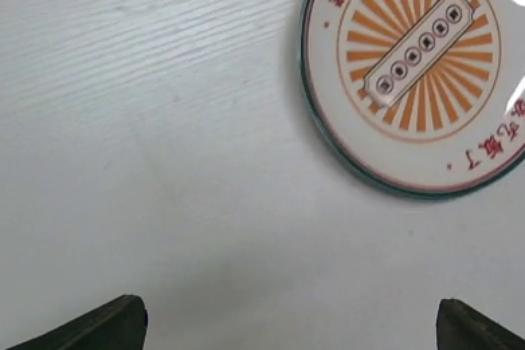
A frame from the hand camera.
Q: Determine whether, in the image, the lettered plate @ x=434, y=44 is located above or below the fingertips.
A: Above.
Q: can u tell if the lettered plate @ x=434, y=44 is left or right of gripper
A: Right.
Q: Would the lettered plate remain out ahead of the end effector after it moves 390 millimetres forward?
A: No.
